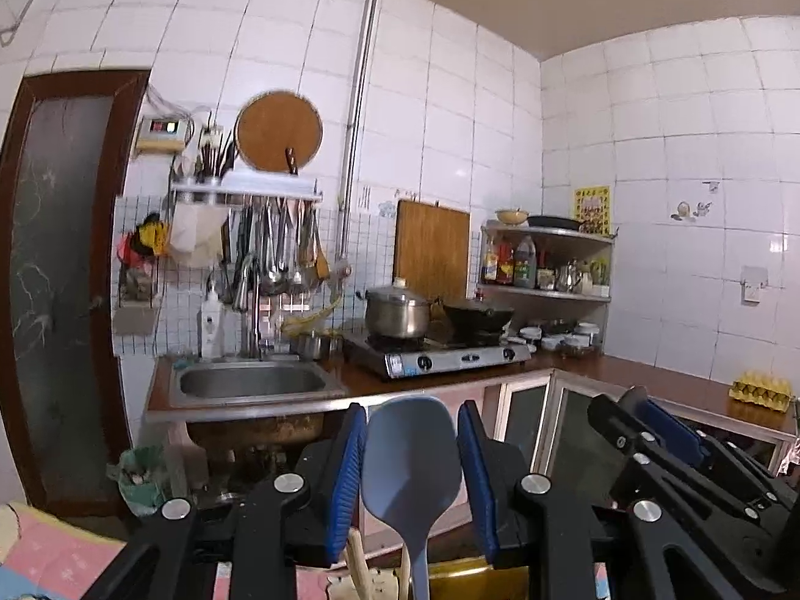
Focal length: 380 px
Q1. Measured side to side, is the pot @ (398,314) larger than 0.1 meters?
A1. Yep.

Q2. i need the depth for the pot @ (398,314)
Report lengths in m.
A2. The range from the camera to the pot @ (398,314) is 1.31 meters.

